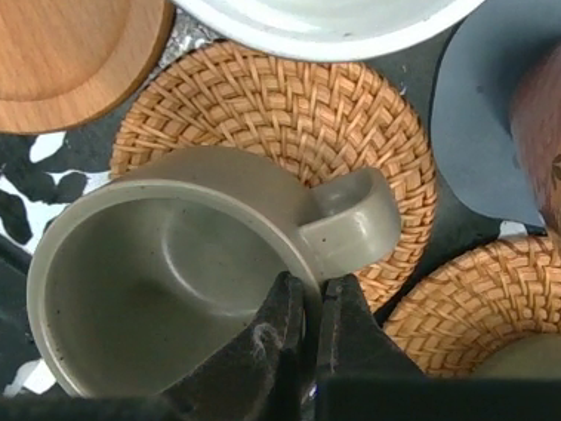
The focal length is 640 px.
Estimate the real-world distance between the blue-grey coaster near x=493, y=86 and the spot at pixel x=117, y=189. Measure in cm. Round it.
11 centimeters

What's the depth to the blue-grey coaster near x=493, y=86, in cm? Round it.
18 centimeters

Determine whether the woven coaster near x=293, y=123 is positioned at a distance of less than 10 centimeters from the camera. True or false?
False

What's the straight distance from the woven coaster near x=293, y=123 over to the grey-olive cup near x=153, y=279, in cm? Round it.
6 centimeters

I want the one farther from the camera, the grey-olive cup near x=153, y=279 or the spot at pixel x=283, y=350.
The grey-olive cup near x=153, y=279

